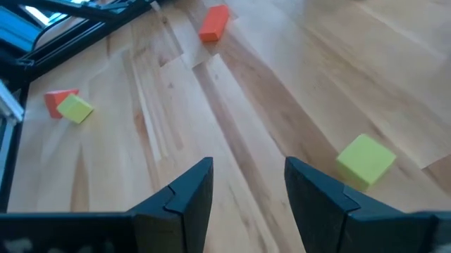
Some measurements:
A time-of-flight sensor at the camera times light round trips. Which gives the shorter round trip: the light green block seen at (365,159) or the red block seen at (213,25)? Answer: the light green block
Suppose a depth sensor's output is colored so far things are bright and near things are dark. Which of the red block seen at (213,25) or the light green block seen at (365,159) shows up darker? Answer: the light green block
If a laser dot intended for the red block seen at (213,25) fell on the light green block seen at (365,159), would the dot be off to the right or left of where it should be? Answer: right
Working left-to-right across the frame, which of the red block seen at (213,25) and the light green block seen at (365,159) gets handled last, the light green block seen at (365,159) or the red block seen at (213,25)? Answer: the light green block
